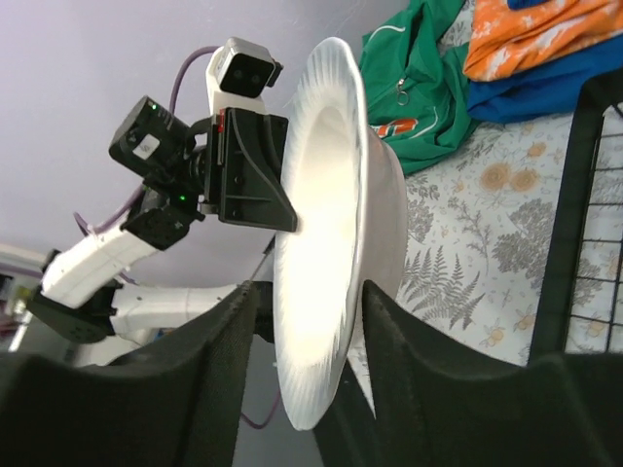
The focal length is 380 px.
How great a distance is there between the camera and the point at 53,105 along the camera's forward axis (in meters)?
0.665

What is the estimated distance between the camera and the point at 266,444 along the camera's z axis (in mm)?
688

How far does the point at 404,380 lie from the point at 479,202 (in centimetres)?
45.8

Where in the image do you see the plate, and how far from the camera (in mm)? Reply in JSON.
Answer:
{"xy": [326, 224], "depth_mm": 275}

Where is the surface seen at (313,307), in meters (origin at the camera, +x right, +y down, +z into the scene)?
(0.001, 0.048, 0.265)

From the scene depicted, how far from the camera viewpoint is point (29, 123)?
669 millimetres

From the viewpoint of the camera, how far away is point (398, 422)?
87mm

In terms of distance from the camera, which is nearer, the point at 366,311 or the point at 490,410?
the point at 490,410

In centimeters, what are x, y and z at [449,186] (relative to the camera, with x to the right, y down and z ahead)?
(19.4, -7.3, 54.0)

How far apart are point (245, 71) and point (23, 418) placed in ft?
1.114

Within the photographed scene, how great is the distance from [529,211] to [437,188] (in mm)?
150

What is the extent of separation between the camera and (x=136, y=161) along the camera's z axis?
364mm

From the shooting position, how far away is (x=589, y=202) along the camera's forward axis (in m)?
0.378

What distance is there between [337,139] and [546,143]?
1.066 ft

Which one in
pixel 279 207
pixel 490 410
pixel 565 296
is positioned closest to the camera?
pixel 490 410

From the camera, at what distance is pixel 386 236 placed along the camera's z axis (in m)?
0.154

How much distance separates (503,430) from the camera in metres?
0.046

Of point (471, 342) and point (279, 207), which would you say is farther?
point (471, 342)
